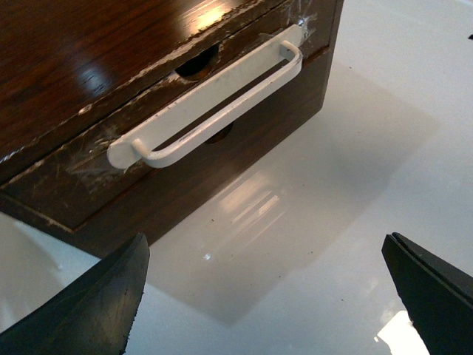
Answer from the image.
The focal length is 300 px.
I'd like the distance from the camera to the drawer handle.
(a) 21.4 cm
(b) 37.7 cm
(a)
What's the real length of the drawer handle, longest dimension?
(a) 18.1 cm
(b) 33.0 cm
(a)
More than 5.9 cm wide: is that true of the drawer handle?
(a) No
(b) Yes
(a)
